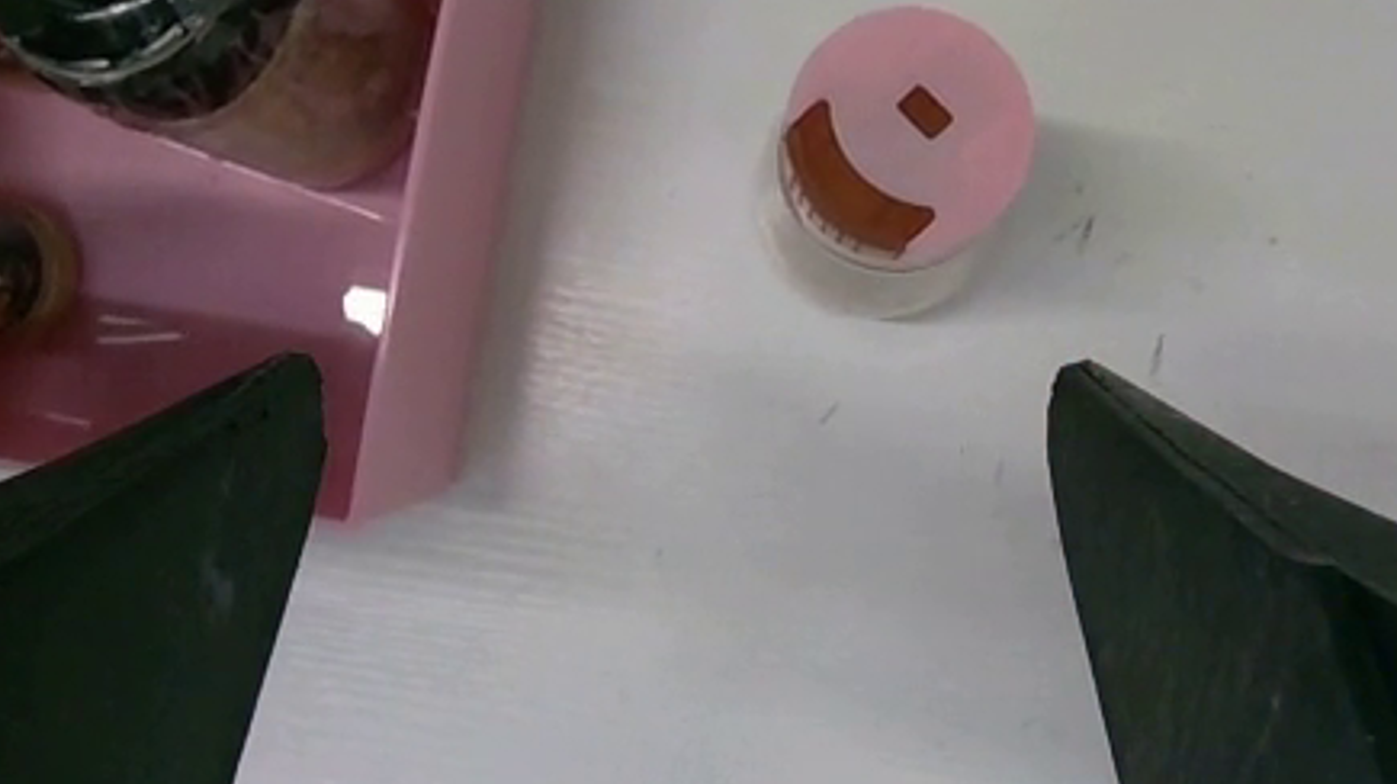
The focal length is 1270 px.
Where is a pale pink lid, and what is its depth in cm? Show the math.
Position in the image: (910, 120)
Edges: (837, 242), (977, 31)
Size in the image = √((977 - 837)² + (242 - 31)²) = 253 px
Real size ≈ 4.7 cm
Depth = focal length × real size / size in the image = 1270 × 4.7 / 253 = 23.6 cm
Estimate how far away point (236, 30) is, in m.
0.242
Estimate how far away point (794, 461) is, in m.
0.331
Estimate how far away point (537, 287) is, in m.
0.341
